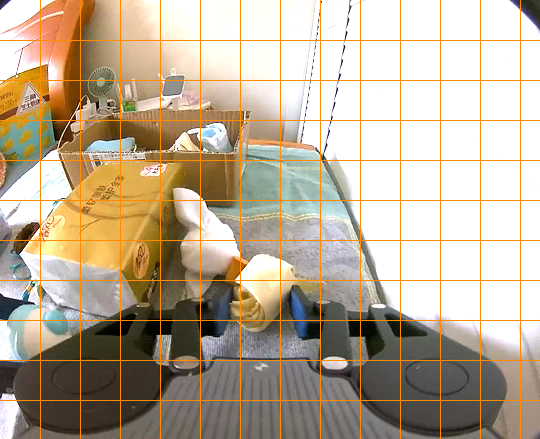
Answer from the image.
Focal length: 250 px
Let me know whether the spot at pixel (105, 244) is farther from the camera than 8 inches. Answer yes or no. no
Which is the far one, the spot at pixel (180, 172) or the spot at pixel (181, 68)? the spot at pixel (181, 68)
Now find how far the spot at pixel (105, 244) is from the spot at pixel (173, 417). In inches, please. 4.9 inches
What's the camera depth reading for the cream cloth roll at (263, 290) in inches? 5.3 inches
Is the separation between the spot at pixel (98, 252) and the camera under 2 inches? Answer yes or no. no
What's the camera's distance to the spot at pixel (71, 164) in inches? 8.9 inches
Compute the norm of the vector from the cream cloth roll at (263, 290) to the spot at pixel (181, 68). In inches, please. 36.6 inches
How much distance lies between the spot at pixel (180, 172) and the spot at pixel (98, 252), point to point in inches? 4.3 inches
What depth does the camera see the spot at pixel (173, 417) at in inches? 1.4 inches
